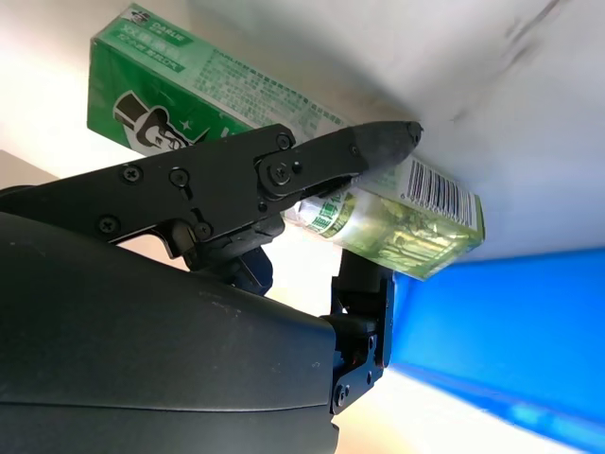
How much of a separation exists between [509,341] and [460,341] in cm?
3.3

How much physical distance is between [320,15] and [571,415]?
16.0 cm

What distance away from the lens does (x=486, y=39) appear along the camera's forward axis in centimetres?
9.5

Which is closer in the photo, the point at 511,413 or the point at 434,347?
the point at 511,413

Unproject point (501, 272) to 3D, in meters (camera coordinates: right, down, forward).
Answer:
(0.106, 0.025, 0.204)

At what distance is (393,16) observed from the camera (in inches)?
3.84

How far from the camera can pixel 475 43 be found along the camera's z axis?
9.7cm

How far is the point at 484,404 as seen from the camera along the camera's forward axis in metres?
0.168

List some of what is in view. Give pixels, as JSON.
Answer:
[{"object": "green box", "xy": [237, 85]}]

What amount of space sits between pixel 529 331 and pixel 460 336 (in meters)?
0.044

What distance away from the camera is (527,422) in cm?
14.5

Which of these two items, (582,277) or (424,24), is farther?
(582,277)

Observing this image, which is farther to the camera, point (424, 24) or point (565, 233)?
point (565, 233)

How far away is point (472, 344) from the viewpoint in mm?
195

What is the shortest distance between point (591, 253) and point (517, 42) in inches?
4.64

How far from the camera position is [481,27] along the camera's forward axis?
9.3cm

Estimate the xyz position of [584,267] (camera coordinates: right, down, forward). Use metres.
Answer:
(0.121, 0.017, 0.163)

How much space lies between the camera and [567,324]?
153 millimetres
